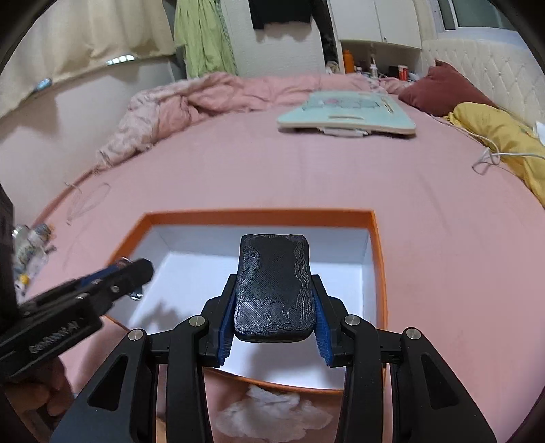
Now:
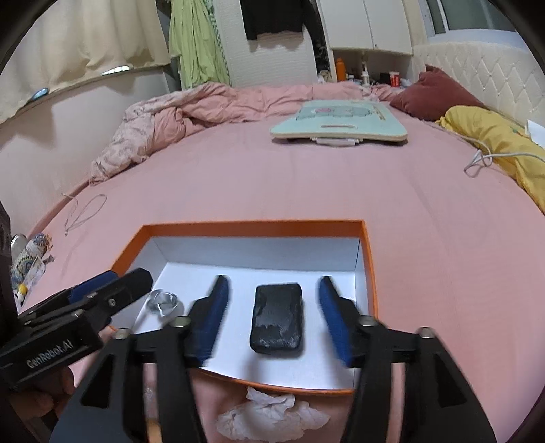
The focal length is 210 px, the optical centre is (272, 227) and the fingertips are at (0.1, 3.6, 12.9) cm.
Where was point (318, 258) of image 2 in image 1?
[325, 249]
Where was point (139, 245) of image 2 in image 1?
[141, 234]
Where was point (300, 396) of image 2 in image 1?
[304, 395]
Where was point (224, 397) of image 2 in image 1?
[224, 393]
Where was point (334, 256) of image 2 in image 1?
[341, 247]
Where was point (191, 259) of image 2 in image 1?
[195, 249]
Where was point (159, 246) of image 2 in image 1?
[162, 235]
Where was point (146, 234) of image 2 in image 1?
[148, 223]
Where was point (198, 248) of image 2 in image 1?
[202, 238]
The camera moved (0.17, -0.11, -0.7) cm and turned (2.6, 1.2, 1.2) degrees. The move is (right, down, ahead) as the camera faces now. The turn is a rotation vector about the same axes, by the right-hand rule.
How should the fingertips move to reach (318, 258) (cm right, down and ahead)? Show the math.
Match in image 1: (325, 249)
Lens distortion: small
With the camera's turn undone = (325, 249) rotated by (-2.6, -1.2, -1.2) degrees = (321, 257)
Parallax in x = 321 - 318 = 3 px, too small to triangulate
Estimated depth: about 19.2 cm
Right of the camera = (x - centre x) * depth / focal length = (318 - 272) * 19.2 / 210 = 4.2 cm
Down from the camera = (y - centre y) * depth / focal length = (258 - 227) * 19.2 / 210 = 2.8 cm
Offset = (right, down, depth) - fingertips = (4.2, 2.8, 19.2) - (0.1, 3.6, 12.9) = (4.1, -0.8, 6.3) cm
Would the fingertips close on that exact spot? no
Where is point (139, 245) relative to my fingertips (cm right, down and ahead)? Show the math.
Match in image 1: (141, 234)
Lens distortion: too large to triangulate
Estimated depth: about 21.1 cm
Right of the camera: about -15.6 cm
Down from the camera: about 2.1 cm
Offset = (right, down, depth) - fingertips = (-15.6, 2.1, 21.1) - (0.1, 3.6, 12.9) = (-15.7, -1.5, 8.2) cm
Would the fingertips close on that exact spot? no
